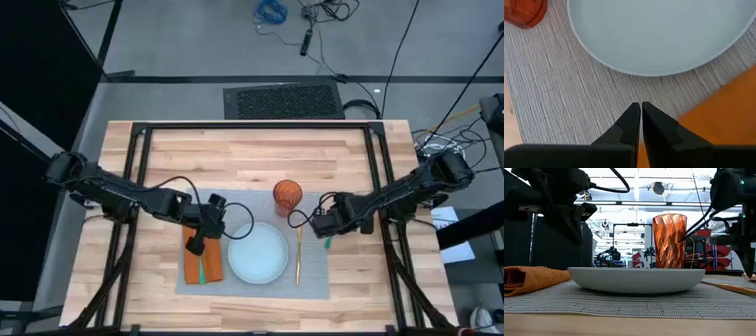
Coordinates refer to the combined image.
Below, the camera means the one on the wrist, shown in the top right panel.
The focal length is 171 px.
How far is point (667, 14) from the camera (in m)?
0.191
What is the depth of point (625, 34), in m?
0.200
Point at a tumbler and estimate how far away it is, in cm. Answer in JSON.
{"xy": [506, 3], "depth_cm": 19.3}
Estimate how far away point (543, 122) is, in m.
0.213
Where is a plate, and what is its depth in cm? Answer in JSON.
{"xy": [667, 27], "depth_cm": 18.9}
